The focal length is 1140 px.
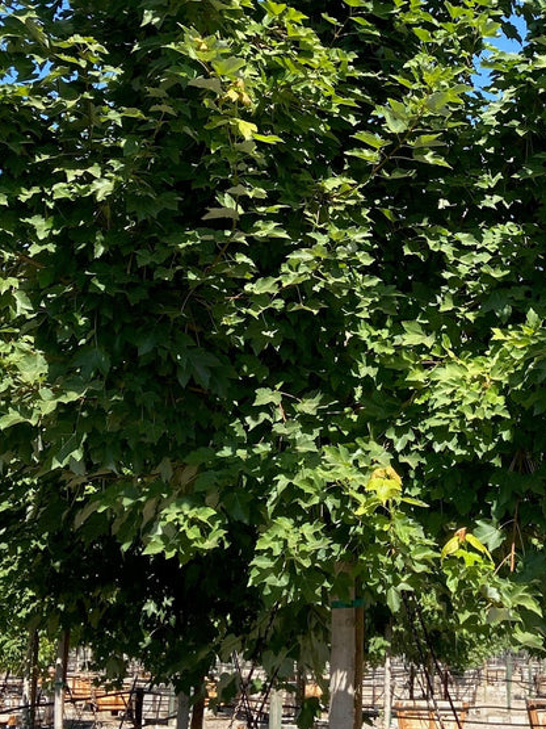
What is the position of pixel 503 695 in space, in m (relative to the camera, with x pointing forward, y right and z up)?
(52.38, 10.33, -14.59)

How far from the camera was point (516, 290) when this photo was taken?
5.22 metres

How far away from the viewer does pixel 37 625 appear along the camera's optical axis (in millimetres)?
7603

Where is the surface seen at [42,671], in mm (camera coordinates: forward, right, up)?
(19434, -3573, -4773)

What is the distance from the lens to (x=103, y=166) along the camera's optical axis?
4929mm

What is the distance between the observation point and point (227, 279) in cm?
529

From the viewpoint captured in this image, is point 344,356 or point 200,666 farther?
point 200,666

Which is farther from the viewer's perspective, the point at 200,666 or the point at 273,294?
the point at 200,666

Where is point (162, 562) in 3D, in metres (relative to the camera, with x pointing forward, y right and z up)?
(7.18, -0.65, -1.16)

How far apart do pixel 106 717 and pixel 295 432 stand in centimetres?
3426

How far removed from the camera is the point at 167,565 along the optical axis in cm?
714

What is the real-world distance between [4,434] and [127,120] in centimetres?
144

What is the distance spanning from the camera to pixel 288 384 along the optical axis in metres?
5.47

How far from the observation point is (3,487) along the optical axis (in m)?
6.71

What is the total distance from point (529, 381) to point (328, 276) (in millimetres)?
962

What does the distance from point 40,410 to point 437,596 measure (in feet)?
6.36

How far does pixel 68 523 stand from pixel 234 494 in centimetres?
200

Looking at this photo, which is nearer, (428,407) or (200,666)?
(428,407)

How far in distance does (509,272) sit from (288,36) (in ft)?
5.08

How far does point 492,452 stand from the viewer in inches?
203

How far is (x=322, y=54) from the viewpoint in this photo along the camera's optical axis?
191 inches
